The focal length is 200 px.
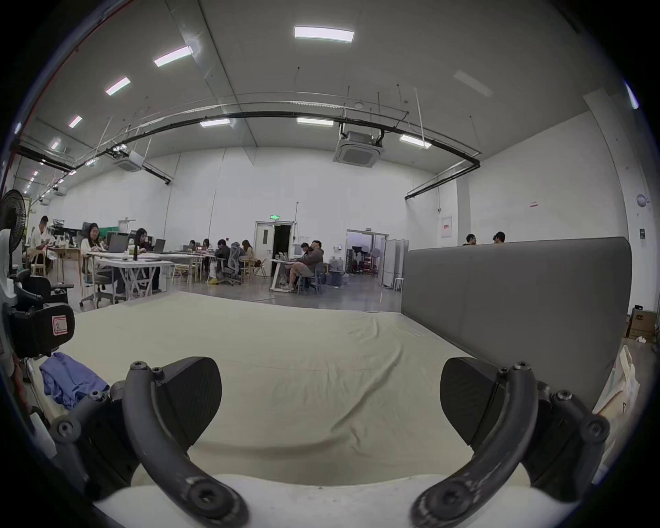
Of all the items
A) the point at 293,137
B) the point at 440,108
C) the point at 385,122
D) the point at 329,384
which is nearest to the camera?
the point at 329,384

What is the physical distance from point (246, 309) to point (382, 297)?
4463 millimetres

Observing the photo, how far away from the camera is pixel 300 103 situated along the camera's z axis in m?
3.154

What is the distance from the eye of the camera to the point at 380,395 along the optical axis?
47.7 centimetres

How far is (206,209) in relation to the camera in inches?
262.51

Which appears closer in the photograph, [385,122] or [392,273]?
[385,122]

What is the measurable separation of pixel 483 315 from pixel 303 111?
6.444m

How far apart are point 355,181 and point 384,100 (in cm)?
369.3

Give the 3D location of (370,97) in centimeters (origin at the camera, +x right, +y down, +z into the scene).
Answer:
(107.9, -447.0, 392.4)

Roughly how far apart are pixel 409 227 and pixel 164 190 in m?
11.084

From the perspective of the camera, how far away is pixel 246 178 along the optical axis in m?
6.859

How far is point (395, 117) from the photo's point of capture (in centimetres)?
455.0

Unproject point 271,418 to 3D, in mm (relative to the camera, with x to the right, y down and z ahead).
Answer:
(-136, 360, 351)

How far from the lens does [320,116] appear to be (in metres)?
3.230

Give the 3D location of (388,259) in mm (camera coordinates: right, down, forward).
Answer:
(2227, -169, 7145)

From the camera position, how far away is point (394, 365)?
2.137 ft

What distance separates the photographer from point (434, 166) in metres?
7.076

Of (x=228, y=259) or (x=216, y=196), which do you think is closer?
(x=228, y=259)

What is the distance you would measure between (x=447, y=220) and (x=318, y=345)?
8.499 metres

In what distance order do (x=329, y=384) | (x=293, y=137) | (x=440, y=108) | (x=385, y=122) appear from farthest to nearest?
(x=293, y=137)
(x=385, y=122)
(x=440, y=108)
(x=329, y=384)

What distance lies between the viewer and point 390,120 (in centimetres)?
461.9

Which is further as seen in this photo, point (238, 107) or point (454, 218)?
point (454, 218)

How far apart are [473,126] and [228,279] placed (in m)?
8.411
